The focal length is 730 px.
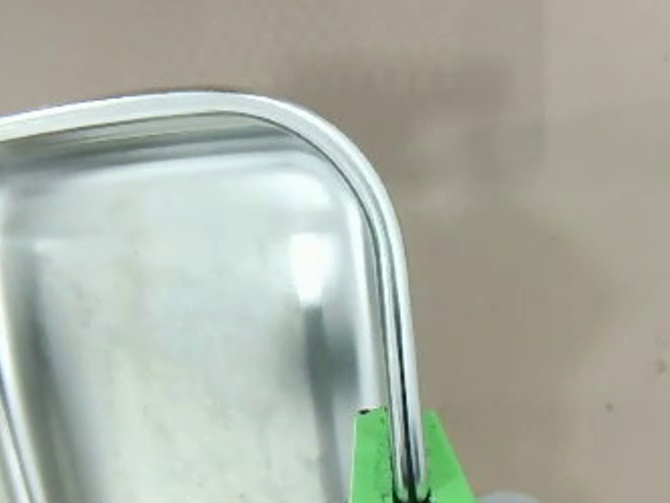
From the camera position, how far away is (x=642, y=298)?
267mm

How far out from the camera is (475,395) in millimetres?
273

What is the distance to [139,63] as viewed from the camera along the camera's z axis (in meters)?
0.28

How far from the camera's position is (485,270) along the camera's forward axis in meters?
0.27

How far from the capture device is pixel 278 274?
0.25 meters

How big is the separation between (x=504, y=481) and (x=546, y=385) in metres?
0.04

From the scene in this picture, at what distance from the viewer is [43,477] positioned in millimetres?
269

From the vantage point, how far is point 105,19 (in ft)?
0.90

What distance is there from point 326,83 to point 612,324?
14.4cm

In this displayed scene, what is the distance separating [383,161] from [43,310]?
13.8cm

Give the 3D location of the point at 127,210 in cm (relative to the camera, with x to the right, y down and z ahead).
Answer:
(-7.2, -1.5, 24.8)

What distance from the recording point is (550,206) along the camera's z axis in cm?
26.8

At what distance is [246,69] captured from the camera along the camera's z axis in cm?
27.2

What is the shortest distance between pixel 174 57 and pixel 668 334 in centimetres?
22.3

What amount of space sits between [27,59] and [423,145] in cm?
16.6

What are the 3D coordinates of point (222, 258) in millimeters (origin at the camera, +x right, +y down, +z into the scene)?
(-39, 2, 250)

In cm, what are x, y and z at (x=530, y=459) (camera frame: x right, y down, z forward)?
(7.6, 8.2, 27.3)

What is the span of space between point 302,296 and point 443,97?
0.09m
